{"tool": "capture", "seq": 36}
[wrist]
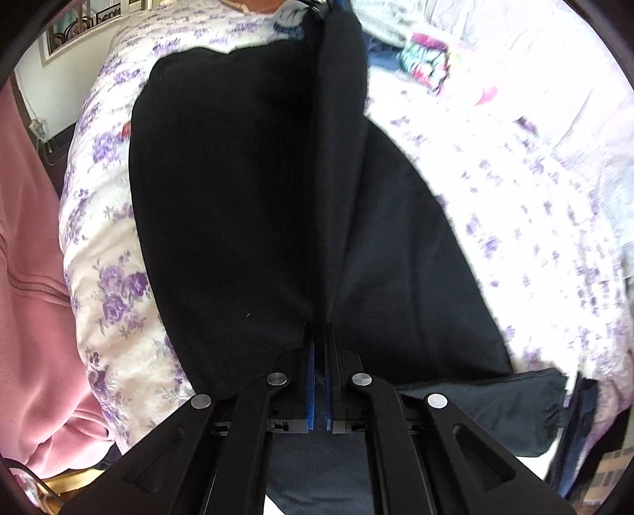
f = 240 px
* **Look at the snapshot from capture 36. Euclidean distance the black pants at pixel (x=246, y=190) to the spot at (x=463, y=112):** 44.9 centimetres
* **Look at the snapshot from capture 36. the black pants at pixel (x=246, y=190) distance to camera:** 14.8 centimetres
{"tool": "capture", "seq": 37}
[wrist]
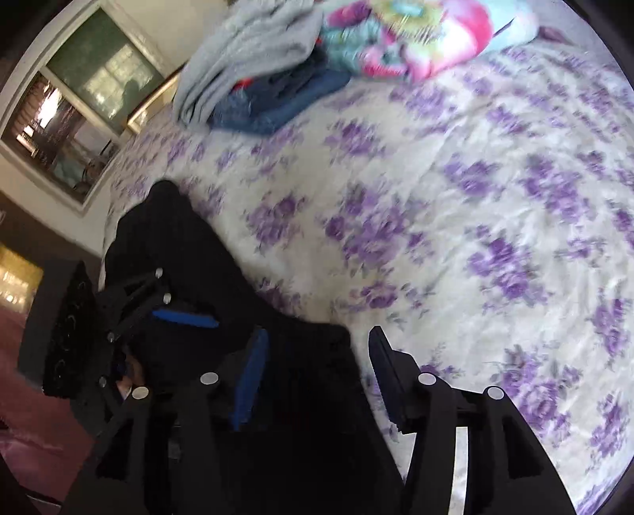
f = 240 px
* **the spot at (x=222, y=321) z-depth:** 16.7 centimetres
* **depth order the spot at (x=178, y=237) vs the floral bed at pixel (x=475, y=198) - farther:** the spot at (x=178, y=237)
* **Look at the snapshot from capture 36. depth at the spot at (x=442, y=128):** 28.3 centimetres
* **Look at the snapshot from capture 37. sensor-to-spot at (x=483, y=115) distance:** 15.4 centimetres
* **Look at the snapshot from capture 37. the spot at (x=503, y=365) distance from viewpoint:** 10.1 centimetres
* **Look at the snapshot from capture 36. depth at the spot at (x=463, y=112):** 33.2 centimetres
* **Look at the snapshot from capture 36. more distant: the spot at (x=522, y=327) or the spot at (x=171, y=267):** the spot at (x=522, y=327)
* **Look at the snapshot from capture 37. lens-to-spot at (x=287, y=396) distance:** 13.3 centimetres
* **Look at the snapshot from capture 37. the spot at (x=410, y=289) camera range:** 13.9 centimetres
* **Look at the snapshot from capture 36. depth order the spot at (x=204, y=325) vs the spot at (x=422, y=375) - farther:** the spot at (x=422, y=375)
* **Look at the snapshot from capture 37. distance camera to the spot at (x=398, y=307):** 13.8 centimetres
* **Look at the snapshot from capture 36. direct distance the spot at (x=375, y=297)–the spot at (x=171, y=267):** 13.7 centimetres
